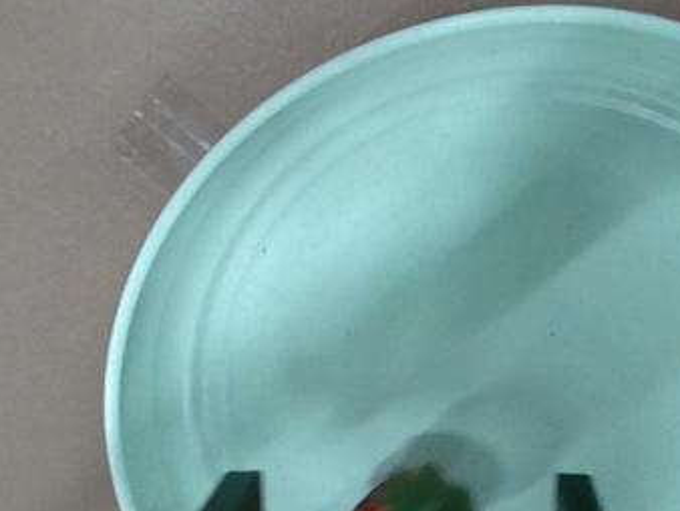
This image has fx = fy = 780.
Q: Quick one: depth of the surface at [242, 347], in cm? No need to be exact.
A: 20 centimetres.
Q: distance camera the plate near [672, 248]
(Unit: cm) No need to be exact.
A: 18 centimetres.
Q: What depth does the camera see the surface at [471, 447] at, in cm? No need to be exact.
A: 20 centimetres.
Q: I'd like the distance from the camera to the surface at [429, 153]. (Unit: cm) No need to be exact.
A: 18 centimetres.
Q: I'd like to know which is nearer the camera: the surface at [143, 59] or the surface at [15, 495].
A: The surface at [143, 59].
